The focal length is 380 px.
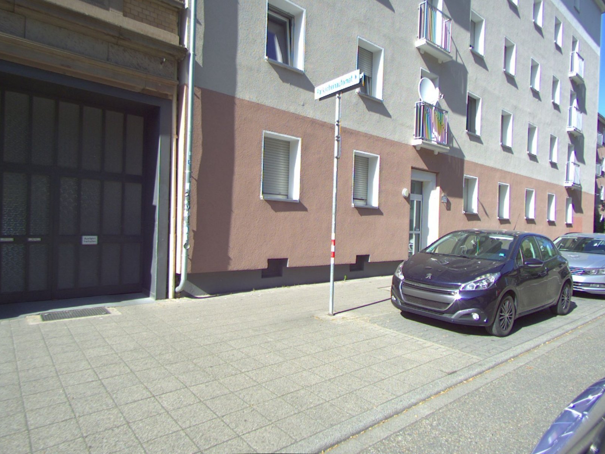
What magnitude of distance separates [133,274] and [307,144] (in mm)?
4589

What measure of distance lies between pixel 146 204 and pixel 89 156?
1.28 m

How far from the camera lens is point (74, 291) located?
20.6 ft

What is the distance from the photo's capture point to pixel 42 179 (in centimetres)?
592

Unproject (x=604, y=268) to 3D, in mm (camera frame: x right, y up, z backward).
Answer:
(6706, -892, -8881)

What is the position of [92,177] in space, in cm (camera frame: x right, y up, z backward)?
(-373, 84, -641)

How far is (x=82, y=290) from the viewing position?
20.9ft

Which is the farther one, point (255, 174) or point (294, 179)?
point (294, 179)

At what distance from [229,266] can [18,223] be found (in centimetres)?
360

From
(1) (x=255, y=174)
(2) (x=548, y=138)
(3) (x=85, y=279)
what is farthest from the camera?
(2) (x=548, y=138)

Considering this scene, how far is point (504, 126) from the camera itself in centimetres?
1625

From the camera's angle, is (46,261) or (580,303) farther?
(580,303)

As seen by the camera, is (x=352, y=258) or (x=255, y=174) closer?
(x=255, y=174)

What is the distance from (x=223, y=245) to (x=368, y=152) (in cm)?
488

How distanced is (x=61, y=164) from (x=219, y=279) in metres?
3.43

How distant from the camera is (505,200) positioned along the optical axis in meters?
16.3

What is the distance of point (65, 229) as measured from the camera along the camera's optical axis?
20.3ft

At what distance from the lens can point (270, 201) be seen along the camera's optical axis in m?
7.96

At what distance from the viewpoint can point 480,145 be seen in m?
14.2

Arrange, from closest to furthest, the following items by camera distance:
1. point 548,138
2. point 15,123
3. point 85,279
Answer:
point 15,123 → point 85,279 → point 548,138

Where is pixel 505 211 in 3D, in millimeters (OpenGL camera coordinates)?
(8450, 613, -16323)

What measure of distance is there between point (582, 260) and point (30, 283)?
1138 cm

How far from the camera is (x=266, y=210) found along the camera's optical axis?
311 inches
